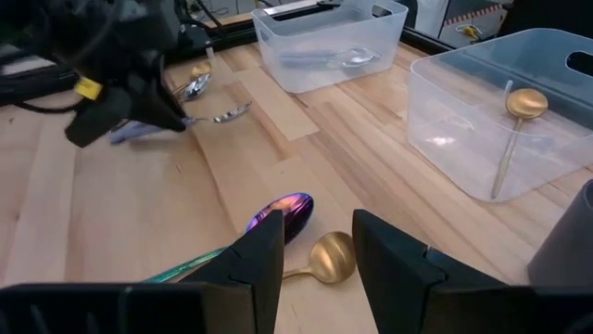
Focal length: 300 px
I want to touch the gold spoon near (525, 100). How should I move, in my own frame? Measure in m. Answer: right 0.251, up 0.008, forward 0.249
